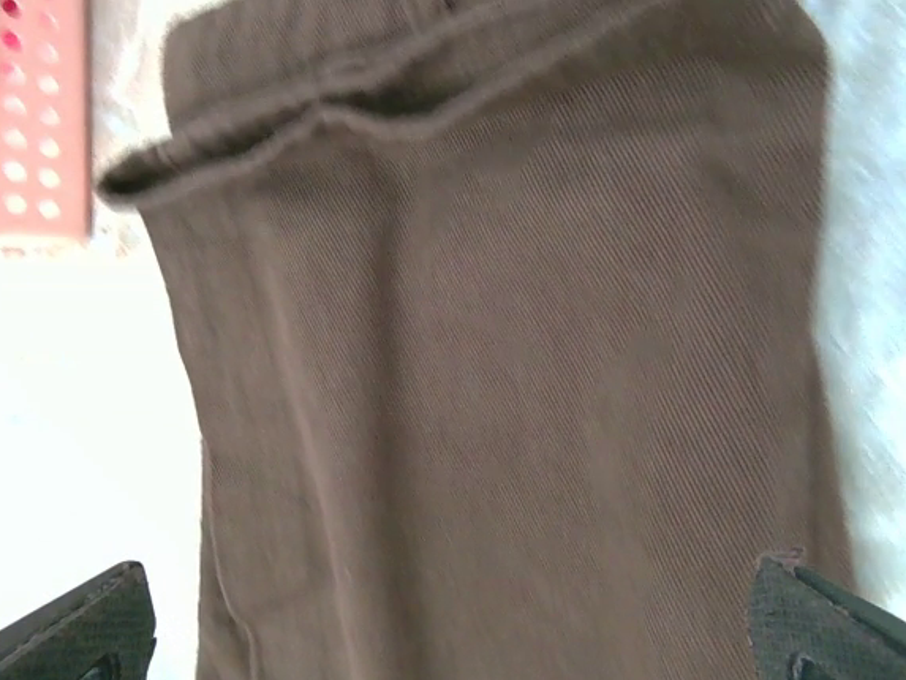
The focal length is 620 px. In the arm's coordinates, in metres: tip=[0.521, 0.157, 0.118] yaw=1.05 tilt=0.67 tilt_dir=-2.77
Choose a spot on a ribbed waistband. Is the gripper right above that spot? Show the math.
Ribbed waistband: at (250, 60)
Spot straight below the gripper: (618, 476)
Error right in the image ≈ -0.126 m
Error up in the image ≈ 0.136 m
Image right, in the arm's axes = (cos(yaw), sin(yaw)) = (cos(1.05), sin(1.05)) = (0.498, 0.867)
Image up, in the arm's axes = (-sin(yaw), cos(yaw)) = (-0.867, 0.498)
Move = error right × image right + error up × image up = -0.126 × (0.498, 0.867) + 0.136 × (-0.867, 0.498) = (-0.181, -0.042) m
New position = tip + move = (0.521, 0.157) + (-0.181, -0.042) = (0.340, 0.115) m
Length of the move = √((-0.181)² + (-0.042)²) = 0.186 m
Lined up (within 0.02 m)? 0.186 ≥ 0.02, so no
